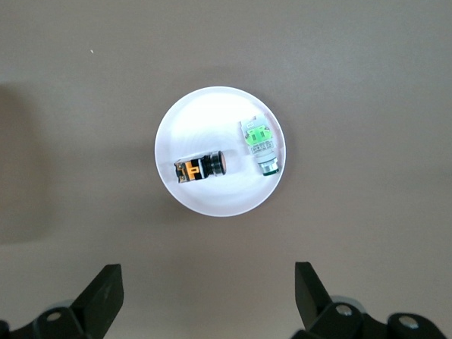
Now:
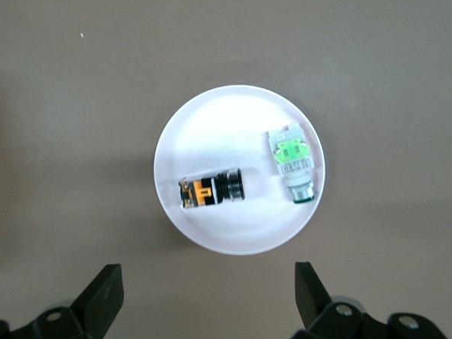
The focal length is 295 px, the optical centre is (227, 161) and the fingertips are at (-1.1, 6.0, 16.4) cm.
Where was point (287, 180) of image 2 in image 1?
[257, 157]
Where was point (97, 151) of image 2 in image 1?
[110, 142]
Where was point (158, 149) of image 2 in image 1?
[157, 139]
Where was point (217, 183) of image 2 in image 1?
[203, 163]
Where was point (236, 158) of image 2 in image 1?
[218, 143]
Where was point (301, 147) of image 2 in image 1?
[265, 132]
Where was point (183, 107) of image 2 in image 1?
[174, 105]
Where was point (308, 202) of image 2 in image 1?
[274, 174]
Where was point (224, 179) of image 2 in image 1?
[208, 159]
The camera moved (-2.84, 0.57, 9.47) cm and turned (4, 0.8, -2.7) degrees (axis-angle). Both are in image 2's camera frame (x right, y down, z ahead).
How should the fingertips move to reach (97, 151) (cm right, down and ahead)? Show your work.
Same point in image 1: (110, 142)
Lens distortion: small
Without the rotation = (110, 142) rotated by (-4, -0.8, 2.7) degrees = (106, 157)
Shift in x = 106 - 97 = 9 px, too small to triangulate
Estimated depth ≈ 34.5 cm
Right of the camera ≈ -15.4 cm
Down from the camera ≈ -1.2 cm
From the fingertips = (right, down, depth) - fingertips = (-15.4, -1.2, 34.5) - (-1.1, 6.0, 16.4) = (-14.3, -7.2, 18.1) cm
Would closing now pinch that exact spot? no
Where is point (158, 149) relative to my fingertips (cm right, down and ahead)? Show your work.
Same point in image 1: (157, 139)
Lens distortion: small
Without the rotation = (157, 139) rotated by (-4, -0.8, 2.7) degrees = (153, 156)
Shift in y = 156 - 149 = 7 px, too small to triangulate
Estimated depth ≈ 32.1 cm
Right of the camera = (x - centre x) × depth / focal length = (158 - 227) × 32.1 / 295 = -7.5 cm
Down from the camera = (y - centre y) × depth / focal length = (149 - 161) × 32.1 / 295 = -1.3 cm
From the fingertips = (right, down, depth) - fingertips = (-7.5, -1.3, 32.1) - (-1.1, 6.0, 16.4) = (-6.4, -7.3, 15.7) cm
Would closing now pinch that exact spot? no
